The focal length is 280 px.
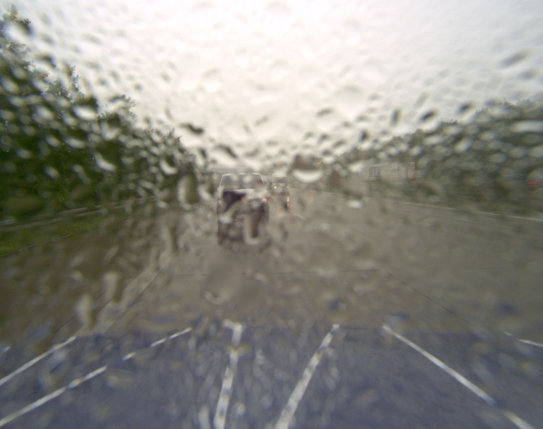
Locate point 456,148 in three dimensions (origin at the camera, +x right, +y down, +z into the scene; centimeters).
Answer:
(3260, -1199, 5329)

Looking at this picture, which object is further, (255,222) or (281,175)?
(281,175)

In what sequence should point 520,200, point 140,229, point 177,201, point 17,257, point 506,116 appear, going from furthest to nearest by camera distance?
point 506,116
point 177,201
point 520,200
point 140,229
point 17,257

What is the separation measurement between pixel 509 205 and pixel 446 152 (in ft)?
154

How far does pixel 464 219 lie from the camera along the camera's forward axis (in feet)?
37.2

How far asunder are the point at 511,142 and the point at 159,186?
163 ft

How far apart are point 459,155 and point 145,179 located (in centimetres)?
5345

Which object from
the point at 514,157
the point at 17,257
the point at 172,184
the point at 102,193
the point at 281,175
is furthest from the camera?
the point at 514,157

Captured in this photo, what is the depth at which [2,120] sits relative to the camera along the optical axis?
963 cm

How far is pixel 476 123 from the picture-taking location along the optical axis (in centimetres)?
4968

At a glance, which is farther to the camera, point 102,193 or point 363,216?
point 102,193

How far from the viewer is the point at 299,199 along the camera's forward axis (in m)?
23.6

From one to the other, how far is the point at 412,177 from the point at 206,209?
3431 cm

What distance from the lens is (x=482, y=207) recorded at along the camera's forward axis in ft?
45.3

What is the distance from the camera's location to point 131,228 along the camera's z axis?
10209 mm

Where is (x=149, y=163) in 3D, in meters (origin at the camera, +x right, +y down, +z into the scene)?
(-12.78, -5.29, 27.47)

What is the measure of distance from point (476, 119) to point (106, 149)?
194 feet

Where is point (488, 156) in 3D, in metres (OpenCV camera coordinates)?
(31.67, -8.77, 44.65)

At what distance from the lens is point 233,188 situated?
11.2 metres

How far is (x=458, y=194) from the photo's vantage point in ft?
51.5

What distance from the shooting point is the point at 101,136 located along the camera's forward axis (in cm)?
1911

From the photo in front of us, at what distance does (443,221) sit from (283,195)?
22.8 meters
